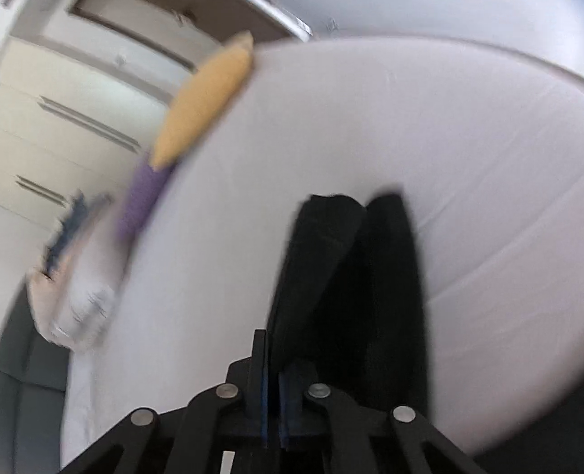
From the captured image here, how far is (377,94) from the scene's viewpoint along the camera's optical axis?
0.766 feet

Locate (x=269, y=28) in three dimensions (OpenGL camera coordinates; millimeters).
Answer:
(-142, 1795, -1861)

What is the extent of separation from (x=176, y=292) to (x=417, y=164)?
403mm

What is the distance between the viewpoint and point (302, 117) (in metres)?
0.33

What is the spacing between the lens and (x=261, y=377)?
3.17 inches

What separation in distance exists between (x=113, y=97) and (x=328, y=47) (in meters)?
1.98

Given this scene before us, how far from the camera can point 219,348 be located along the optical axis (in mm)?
268

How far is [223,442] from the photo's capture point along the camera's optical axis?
5.6 centimetres

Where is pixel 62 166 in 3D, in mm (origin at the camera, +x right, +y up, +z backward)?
(-1822, 633, -1598)

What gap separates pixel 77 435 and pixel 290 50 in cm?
156.1

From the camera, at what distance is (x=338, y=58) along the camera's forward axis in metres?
0.33

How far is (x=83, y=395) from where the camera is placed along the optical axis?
815 mm

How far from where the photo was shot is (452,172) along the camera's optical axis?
0.15 meters

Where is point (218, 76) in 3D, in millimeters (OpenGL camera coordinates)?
(-173, 404, -588)

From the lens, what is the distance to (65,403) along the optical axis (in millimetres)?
847

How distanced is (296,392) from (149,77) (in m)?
2.63

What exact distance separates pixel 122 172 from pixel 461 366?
7.882ft

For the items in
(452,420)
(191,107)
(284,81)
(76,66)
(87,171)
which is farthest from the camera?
(87,171)

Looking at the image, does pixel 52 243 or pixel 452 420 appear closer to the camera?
pixel 452 420

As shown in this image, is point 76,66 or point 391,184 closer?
point 391,184

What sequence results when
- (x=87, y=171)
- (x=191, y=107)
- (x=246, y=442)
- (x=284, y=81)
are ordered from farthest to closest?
(x=87, y=171), (x=191, y=107), (x=284, y=81), (x=246, y=442)

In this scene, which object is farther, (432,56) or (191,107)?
(191,107)

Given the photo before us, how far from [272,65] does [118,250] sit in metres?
0.84
